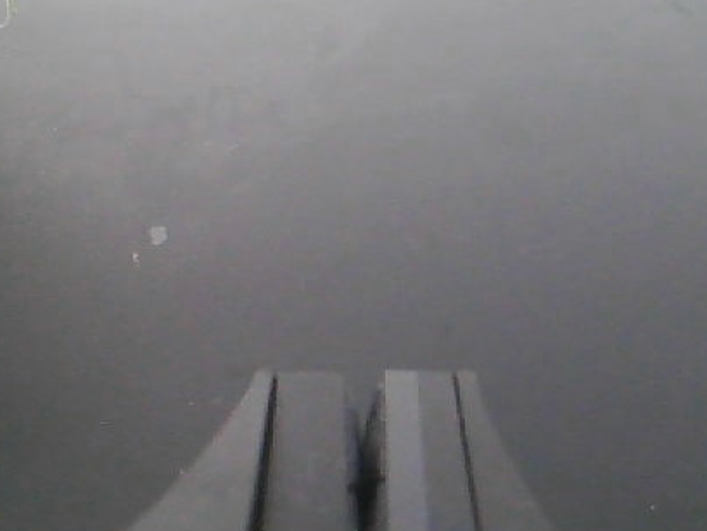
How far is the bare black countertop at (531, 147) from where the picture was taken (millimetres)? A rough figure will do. It's about 420 mm away.
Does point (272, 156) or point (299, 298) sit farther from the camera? Point (272, 156).
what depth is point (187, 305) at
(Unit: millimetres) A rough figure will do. 343 mm or so.
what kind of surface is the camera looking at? a smooth, dark grey flat surface
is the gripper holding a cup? no, no cup in it
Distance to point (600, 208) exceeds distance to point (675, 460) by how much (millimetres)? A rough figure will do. Around 103 mm deeper.
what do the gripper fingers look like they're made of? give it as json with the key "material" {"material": "grey plastic or metal"}
